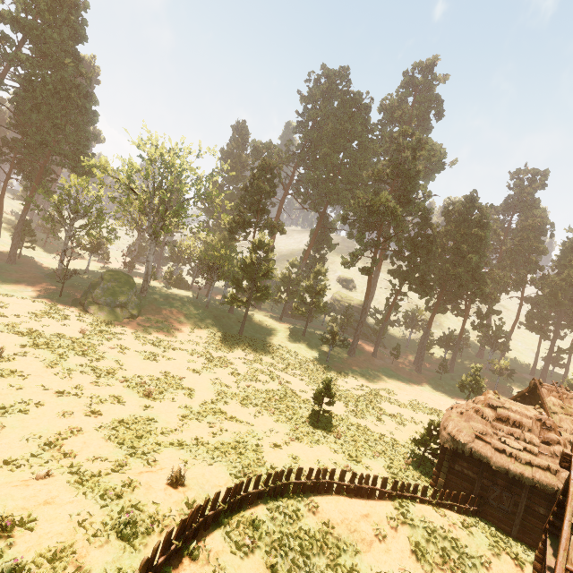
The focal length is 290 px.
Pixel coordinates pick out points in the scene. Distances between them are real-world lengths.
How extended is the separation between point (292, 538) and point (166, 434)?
7.88m

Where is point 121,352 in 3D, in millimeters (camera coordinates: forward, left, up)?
(24016, 13847, -5516)

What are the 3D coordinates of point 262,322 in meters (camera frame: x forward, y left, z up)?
(45.84, 3.80, -5.80)

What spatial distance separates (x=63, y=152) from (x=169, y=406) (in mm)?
40711

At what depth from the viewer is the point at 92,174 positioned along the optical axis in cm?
4300

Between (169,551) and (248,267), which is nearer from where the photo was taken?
(169,551)

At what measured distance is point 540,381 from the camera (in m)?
22.8

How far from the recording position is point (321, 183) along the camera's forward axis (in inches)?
2269

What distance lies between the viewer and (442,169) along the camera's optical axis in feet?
182

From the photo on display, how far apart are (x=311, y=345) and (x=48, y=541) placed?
3674cm

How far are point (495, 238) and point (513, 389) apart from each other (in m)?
29.2

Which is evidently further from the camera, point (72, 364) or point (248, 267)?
point (248, 267)

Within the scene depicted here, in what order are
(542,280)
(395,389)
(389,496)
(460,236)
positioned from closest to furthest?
(389,496)
(395,389)
(460,236)
(542,280)

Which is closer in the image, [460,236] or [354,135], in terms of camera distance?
[460,236]

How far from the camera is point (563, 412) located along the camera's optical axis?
70.1 ft

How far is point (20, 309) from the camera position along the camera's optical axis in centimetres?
2575

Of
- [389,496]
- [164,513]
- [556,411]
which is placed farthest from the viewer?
[556,411]

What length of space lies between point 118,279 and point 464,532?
39290 millimetres

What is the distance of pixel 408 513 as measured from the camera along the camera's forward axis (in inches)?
570

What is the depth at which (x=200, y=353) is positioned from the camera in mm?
30000

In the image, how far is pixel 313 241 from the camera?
61094 mm

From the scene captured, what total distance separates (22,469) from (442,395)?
45743mm

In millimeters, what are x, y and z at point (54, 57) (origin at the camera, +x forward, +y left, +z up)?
(36594, 29675, 29218)
